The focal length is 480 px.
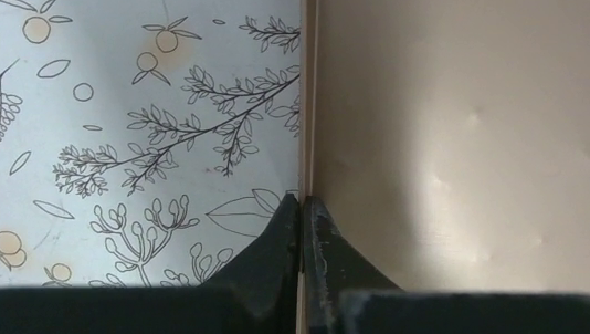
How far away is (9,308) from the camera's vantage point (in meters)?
0.03

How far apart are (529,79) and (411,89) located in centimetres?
3.5

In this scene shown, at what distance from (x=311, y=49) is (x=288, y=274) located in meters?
0.08

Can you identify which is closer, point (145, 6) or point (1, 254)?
point (145, 6)

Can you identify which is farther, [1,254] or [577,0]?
[1,254]

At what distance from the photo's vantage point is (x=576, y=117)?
0.14 m

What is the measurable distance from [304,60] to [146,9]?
49mm

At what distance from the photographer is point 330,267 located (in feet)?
0.29

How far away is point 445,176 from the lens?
0.15 metres

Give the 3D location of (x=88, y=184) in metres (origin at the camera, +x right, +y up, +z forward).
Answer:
(-0.067, -0.005, 0.156)

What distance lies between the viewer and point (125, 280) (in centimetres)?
16.5

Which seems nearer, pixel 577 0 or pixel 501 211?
pixel 577 0

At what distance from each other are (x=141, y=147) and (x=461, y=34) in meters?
0.10

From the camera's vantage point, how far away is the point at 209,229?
6.23 inches

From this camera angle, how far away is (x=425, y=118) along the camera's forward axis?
14.6 centimetres

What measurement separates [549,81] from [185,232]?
0.405ft

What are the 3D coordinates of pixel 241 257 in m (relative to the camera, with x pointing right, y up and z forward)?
(-0.010, -0.017, 0.093)

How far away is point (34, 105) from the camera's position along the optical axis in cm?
15.0

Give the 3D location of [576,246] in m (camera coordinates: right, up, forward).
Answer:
(0.092, -0.026, 0.155)

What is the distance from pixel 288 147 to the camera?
14.9cm

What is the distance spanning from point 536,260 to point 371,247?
55 millimetres
